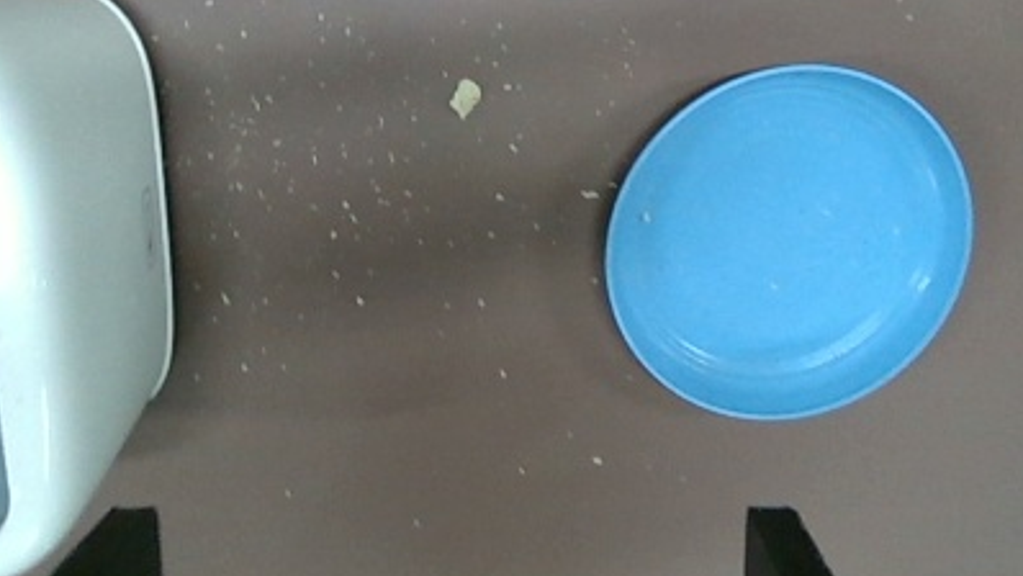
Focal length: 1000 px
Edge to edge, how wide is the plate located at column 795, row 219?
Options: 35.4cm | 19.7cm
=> 19.7cm
